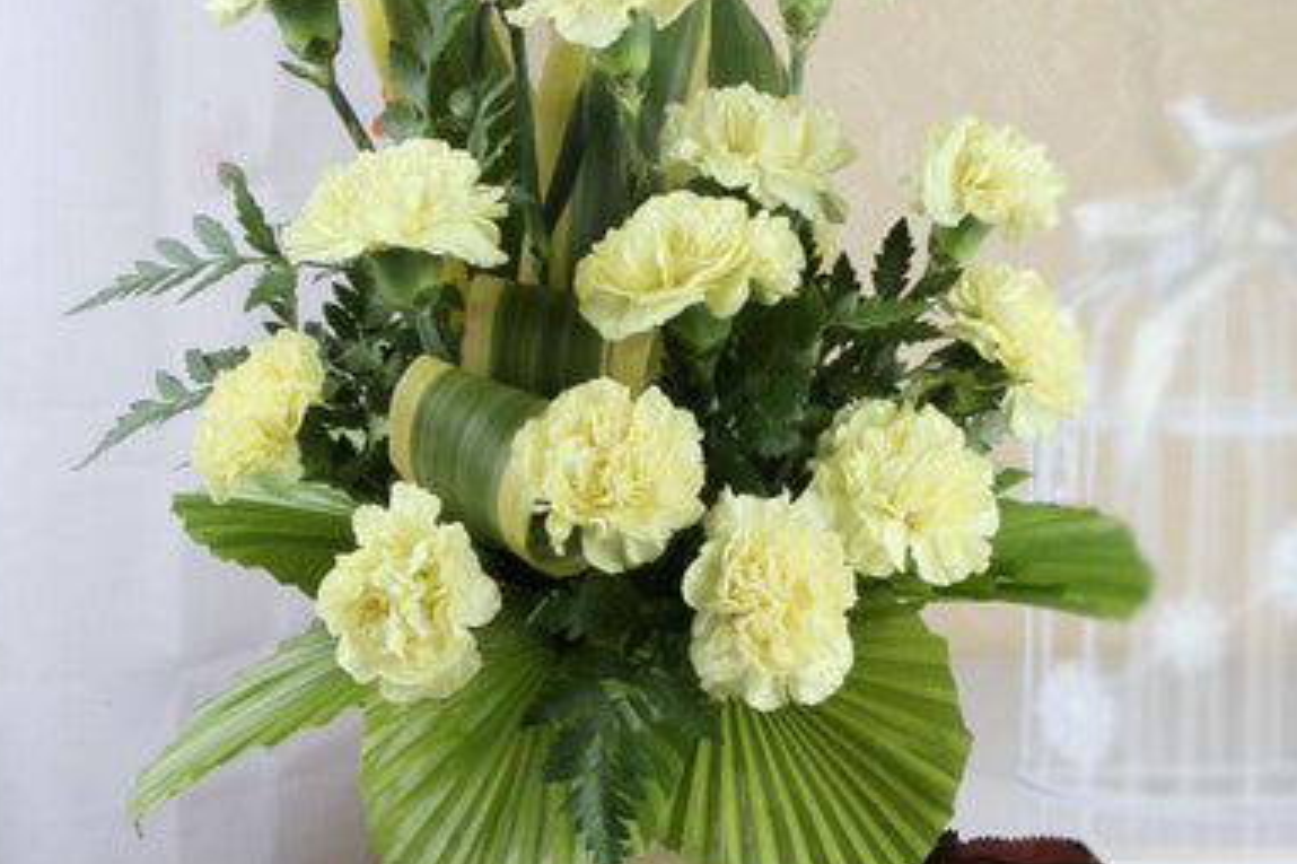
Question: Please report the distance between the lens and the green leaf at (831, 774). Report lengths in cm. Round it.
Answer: Roughly 124 centimetres.

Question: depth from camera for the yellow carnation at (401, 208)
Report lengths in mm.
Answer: Roughly 1188 millimetres.

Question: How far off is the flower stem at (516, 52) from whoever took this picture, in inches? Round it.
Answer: Roughly 51 inches.

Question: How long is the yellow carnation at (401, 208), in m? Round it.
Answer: Roughly 0.06 metres.

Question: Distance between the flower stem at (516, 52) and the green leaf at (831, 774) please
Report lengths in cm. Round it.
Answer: Roughly 27 centimetres.

